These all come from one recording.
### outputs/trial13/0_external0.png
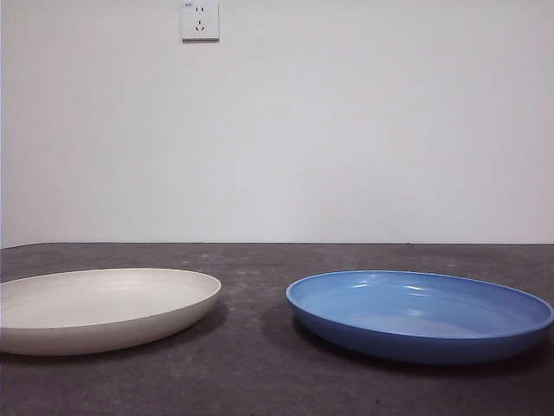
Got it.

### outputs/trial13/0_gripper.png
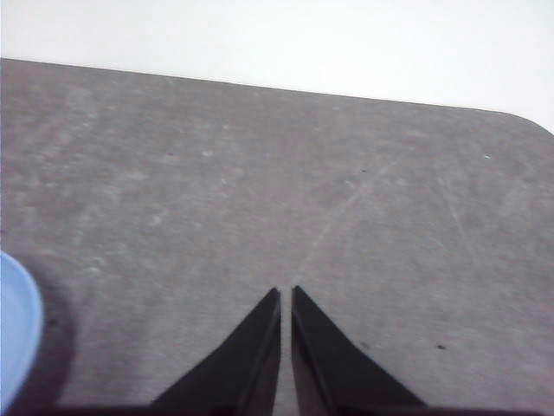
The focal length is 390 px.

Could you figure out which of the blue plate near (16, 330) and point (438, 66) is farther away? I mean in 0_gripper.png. point (438, 66)
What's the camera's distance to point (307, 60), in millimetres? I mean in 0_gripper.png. roughly 654 millimetres
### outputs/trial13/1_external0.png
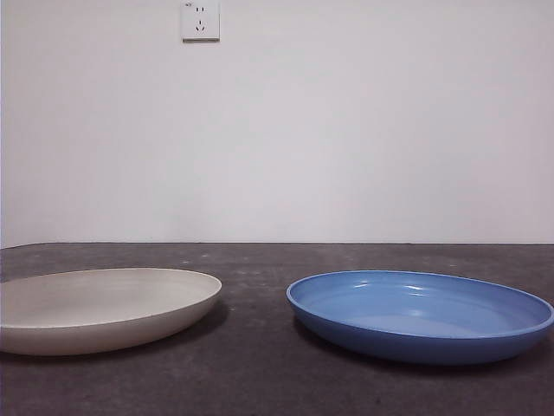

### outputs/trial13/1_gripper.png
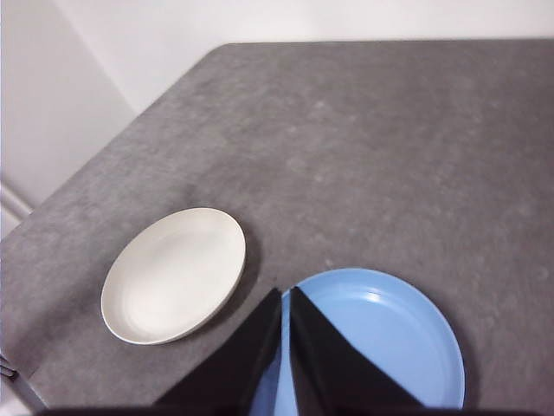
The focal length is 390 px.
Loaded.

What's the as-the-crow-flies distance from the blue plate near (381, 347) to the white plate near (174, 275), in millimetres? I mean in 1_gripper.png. roughly 282 millimetres
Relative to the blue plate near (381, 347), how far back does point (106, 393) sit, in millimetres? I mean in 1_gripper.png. roughly 69 millimetres
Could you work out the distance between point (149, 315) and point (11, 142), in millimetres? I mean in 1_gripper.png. roughly 1031 millimetres
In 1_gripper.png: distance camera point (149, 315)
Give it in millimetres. roughly 487 millimetres
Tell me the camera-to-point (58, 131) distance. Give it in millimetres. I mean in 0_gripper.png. roughly 446 millimetres
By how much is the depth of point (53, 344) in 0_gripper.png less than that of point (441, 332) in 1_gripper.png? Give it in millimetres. 130 millimetres
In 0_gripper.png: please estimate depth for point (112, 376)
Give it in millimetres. roughly 217 millimetres
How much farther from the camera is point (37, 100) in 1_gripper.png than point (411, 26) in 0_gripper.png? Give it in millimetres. 600 millimetres
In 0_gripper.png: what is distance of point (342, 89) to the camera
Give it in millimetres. roughly 681 millimetres
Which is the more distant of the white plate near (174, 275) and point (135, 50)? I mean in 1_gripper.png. point (135, 50)
